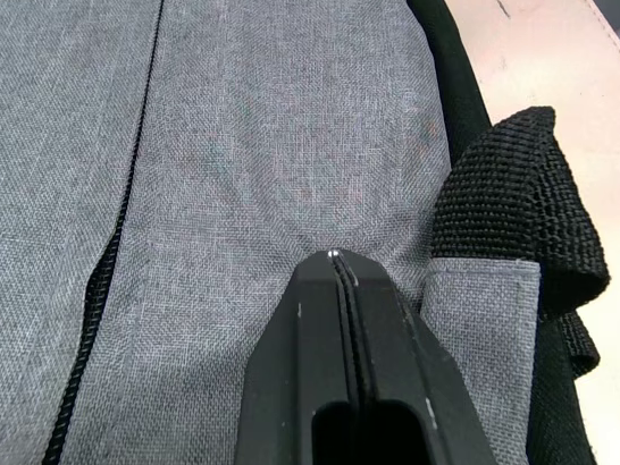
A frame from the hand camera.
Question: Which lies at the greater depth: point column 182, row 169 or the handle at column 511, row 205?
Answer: I'd go with point column 182, row 169.

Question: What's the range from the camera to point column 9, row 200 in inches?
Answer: Maybe 3.8 inches.

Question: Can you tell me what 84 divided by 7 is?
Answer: 84 divided by 7 is 12.

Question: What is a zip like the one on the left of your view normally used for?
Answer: Opening and closing a compartment

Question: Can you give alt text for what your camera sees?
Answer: A dark gripper reaches towards a grey fabric bag with a black zip and a folded black strap.

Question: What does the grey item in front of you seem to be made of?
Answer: Woven fabric

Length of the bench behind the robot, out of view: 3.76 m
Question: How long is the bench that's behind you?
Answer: 3.76 m

